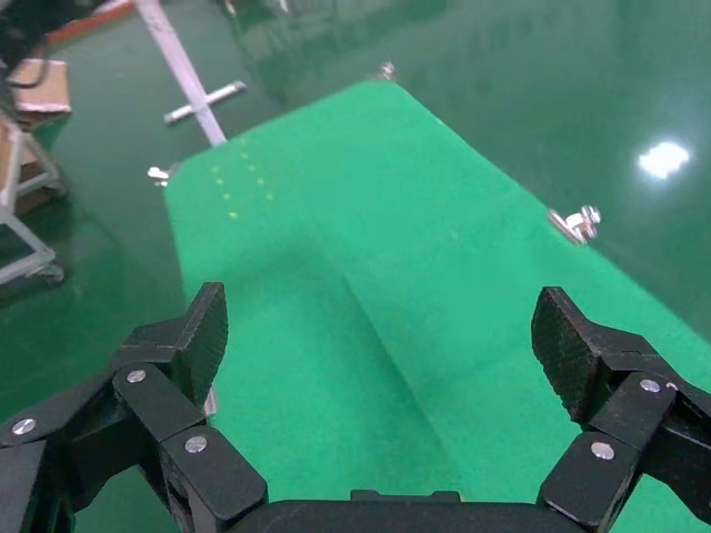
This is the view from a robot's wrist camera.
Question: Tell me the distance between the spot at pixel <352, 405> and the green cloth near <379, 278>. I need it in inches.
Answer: 9.0

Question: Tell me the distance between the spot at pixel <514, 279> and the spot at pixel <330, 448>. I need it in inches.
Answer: 14.6

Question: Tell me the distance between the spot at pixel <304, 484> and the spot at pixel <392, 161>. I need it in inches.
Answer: 25.2

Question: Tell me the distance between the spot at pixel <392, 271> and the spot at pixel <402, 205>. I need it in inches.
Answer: 6.1

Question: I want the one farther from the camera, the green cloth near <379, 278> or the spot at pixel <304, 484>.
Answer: green cloth near <379, 278>

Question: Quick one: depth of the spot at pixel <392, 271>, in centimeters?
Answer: 82.7

